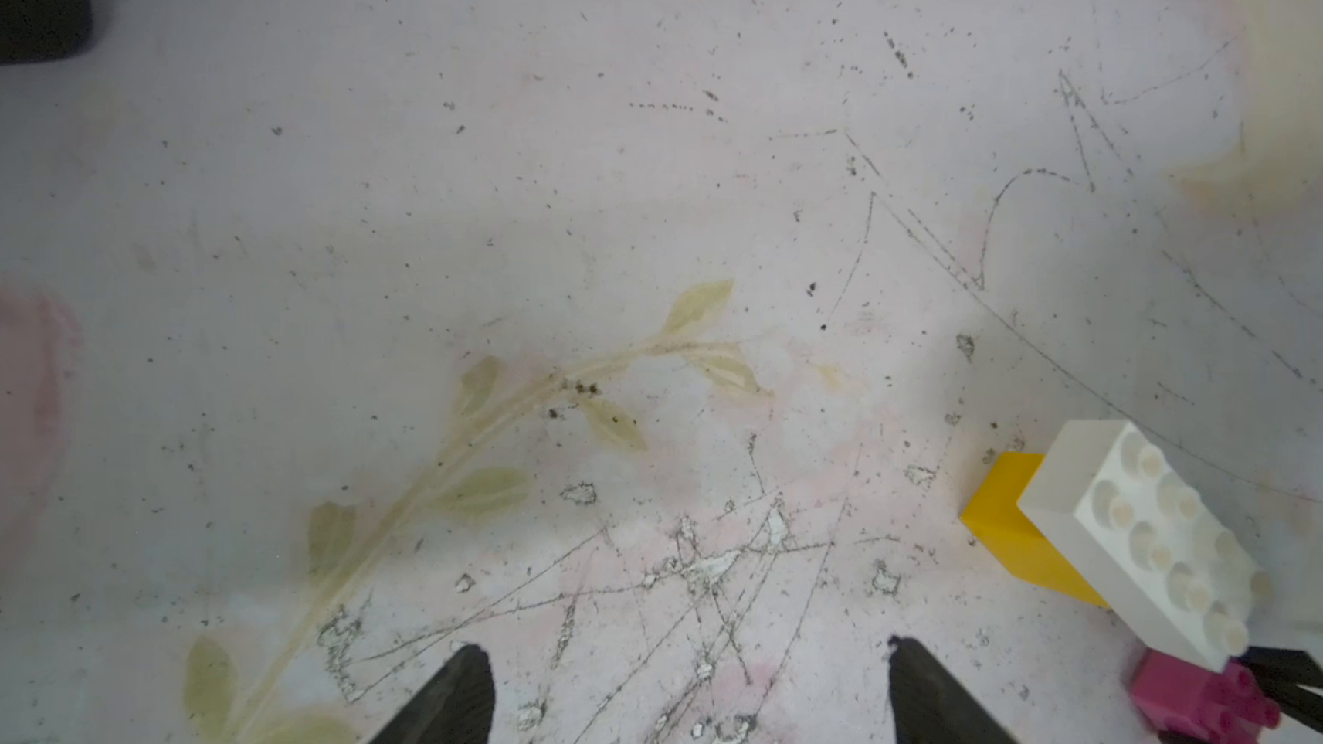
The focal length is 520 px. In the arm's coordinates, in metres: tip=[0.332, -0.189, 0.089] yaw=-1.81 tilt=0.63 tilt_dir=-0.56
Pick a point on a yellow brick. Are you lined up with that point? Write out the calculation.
Yellow brick: pixel (991, 518)
Going straight down, the gripper lands at: (639, 578)
Offset right in the picture ≈ 0.122 m
Offset up in the picture ≈ 0.016 m
Picture right, in the arm's axes = (cos(yaw), sin(yaw)) = (cos(-1.81), sin(-1.81)) = (-0.237, -0.972)
Picture up, in the arm's axes = (-sin(yaw), cos(yaw)) = (0.972, -0.237)
Move = offset right * picture right + offset up * picture up = 0.122 * (-0.237, -0.972) + 0.016 * (0.972, -0.237) = (-0.013, -0.122) m
Target = tip + move = (0.332, -0.189) + (-0.013, -0.122) = (0.319, -0.311) m
Length of the move = sqrt((-0.013)^2 + (-0.122)^2) = 0.123 m
Lined up (within 0.02 m)? 0.123 >= 0.02, so no
